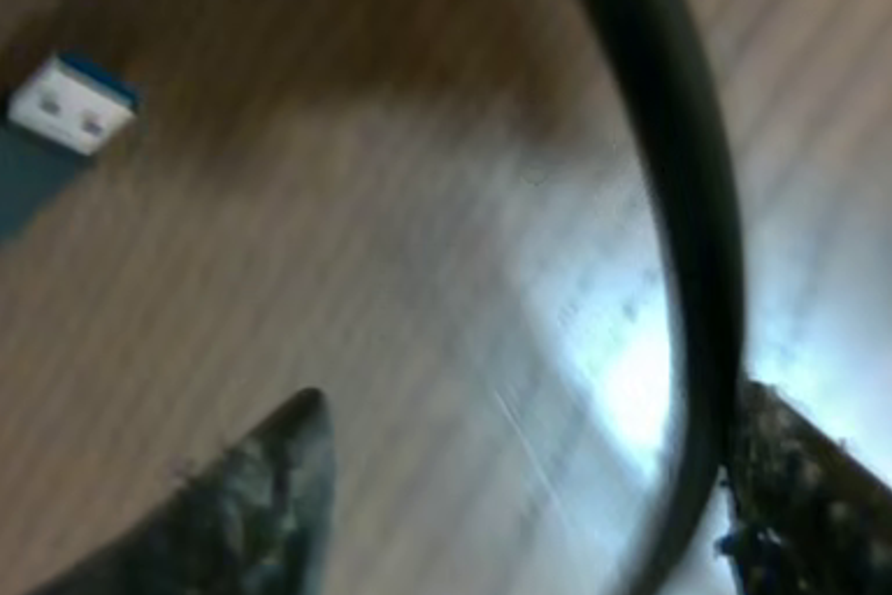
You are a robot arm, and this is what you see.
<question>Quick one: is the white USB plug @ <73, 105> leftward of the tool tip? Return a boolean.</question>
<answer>true</answer>
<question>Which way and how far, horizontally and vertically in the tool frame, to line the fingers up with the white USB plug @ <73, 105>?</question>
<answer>6.8 cm left; 3.6 cm up</answer>
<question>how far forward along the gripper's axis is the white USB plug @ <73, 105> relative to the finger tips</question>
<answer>approx. 3.9 cm</answer>
